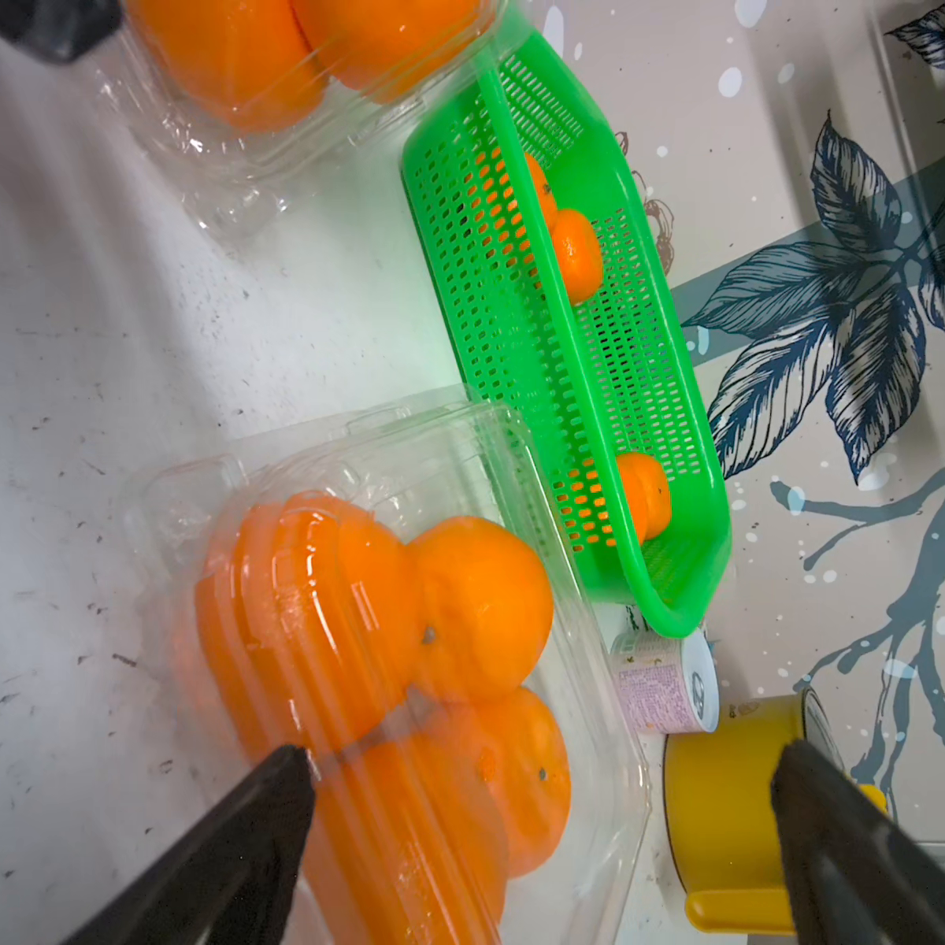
**Question:** What is the Euclidean distance from the gripper fingertips to the container at pixel (415, 812), in millimeters?
**Answer:** approx 75 millimetres

**Question:** Compute the distance along the gripper's forward axis from the finger tips to the glossy bright-orange orange at pixel (488, 595). In millimeters, please.
**Answer:** Around 101 millimetres to go.

**Question:** Would the gripper have to move left or right to meet the glossy bright-orange orange at pixel (488, 595)?
**Answer:** Confirmed: left.

